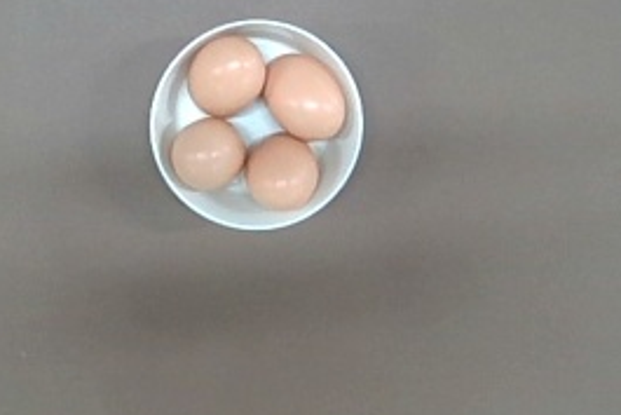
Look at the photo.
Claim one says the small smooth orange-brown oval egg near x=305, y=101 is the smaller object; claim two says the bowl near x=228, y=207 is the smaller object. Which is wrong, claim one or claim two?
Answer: claim two
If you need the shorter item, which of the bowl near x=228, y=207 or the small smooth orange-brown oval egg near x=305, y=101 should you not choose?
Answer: the bowl
